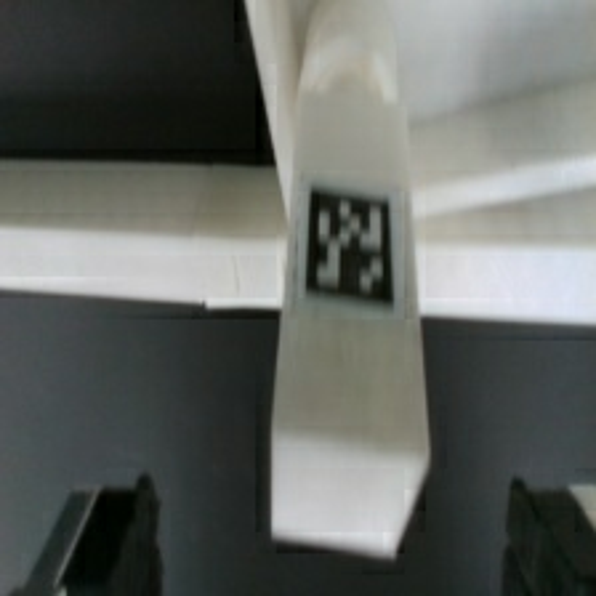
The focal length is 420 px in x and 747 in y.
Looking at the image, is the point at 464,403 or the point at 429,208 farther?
the point at 464,403

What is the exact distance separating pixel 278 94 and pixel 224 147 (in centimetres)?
5.3

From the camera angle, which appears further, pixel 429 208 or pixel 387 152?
pixel 429 208

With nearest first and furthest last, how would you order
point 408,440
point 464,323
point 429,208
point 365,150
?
1. point 408,440
2. point 365,150
3. point 429,208
4. point 464,323

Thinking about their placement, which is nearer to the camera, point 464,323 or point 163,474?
point 464,323

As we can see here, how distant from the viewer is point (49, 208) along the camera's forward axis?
18.1 cm

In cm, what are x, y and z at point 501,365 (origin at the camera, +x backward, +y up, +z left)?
(-21.0, -2.0, -9.9)

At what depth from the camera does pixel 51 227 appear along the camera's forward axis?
176mm

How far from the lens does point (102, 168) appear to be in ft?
0.628

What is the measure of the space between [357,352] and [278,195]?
0.094 meters

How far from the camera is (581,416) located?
0.719 ft

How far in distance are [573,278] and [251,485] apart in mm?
202

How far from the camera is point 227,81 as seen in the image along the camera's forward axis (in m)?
0.170

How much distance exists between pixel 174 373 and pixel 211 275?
0.091 meters

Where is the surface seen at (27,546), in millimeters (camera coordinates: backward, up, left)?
(-367, -125, 240)

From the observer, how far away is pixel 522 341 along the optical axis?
0.665ft

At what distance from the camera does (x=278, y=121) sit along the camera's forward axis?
13.9 centimetres

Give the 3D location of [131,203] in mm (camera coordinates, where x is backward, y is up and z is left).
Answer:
(-179, 21, 72)

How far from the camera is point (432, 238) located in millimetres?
151

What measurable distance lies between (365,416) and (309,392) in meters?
0.011

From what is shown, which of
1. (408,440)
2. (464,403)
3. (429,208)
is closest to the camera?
(408,440)

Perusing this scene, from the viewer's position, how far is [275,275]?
0.551 feet

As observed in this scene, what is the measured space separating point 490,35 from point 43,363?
26.4 cm
